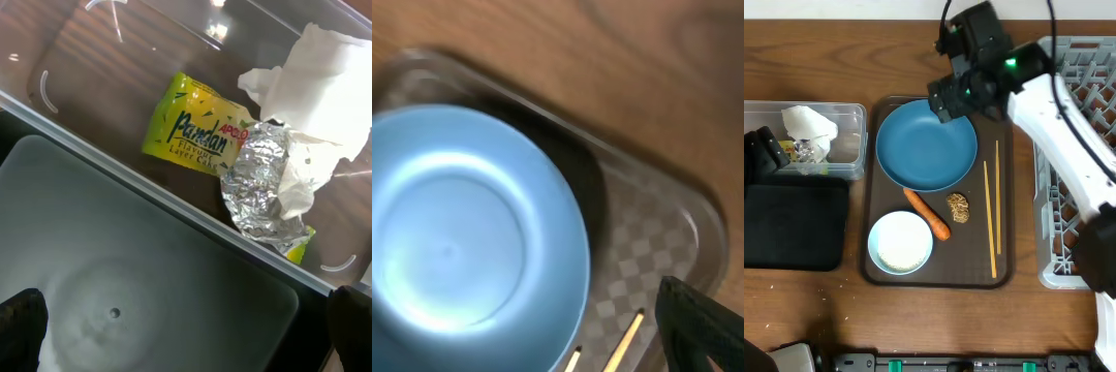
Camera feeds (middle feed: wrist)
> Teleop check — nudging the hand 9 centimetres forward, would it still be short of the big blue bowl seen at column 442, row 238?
yes
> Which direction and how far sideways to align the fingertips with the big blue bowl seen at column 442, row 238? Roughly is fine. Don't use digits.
five centimetres to the left
